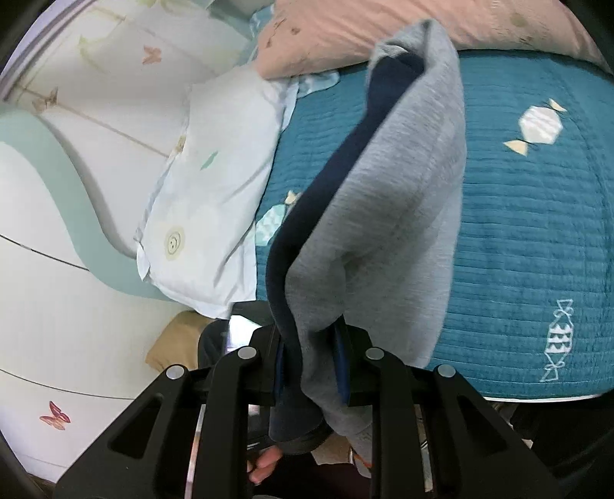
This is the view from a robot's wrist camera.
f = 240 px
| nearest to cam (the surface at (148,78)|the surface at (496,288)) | surface at (496,288) |
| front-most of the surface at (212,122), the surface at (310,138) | surface at (310,138) |
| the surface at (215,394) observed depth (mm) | 57 |
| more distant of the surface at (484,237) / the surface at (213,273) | surface at (213,273) |
